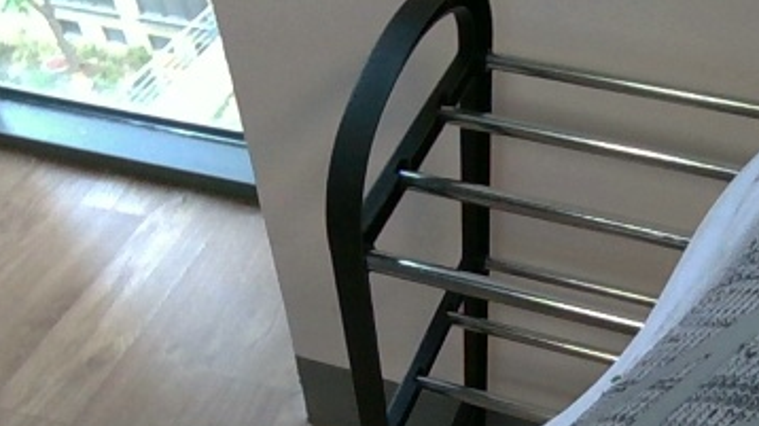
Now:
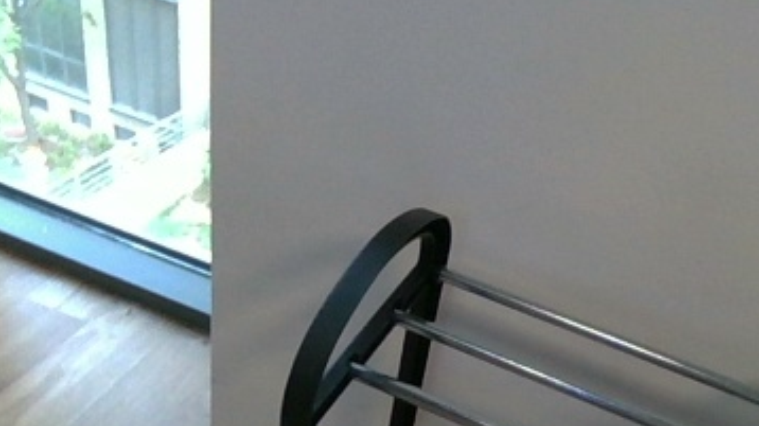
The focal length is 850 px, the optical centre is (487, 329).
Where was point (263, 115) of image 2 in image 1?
out of view
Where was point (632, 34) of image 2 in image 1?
out of view
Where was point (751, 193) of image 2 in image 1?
out of view
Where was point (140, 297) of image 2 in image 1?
[192, 182]
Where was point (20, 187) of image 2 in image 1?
[50, 94]
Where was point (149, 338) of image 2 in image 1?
[209, 221]
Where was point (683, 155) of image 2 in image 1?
out of view
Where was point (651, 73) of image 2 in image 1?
out of view
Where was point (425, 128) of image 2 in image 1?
out of view
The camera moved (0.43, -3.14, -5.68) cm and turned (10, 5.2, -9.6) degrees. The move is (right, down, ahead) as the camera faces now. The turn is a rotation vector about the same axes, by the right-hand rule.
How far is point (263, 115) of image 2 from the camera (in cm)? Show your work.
Match in image 1: out of view, so can't triangulate
Depth ≈ 57.1 cm
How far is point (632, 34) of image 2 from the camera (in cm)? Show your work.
Match in image 1: out of view, so can't triangulate
Depth ≈ 45.5 cm
